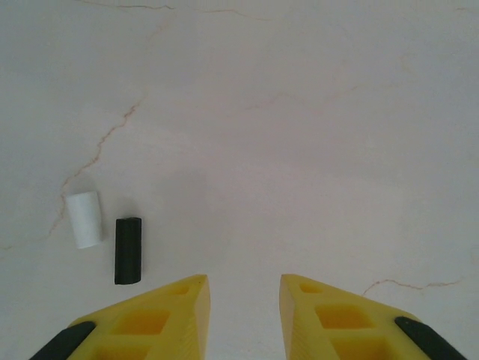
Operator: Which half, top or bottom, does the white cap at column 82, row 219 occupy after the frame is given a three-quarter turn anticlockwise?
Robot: Top
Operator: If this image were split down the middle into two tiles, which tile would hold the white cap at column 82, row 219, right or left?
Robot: Left
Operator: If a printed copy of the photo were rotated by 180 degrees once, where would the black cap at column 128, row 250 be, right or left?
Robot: Right
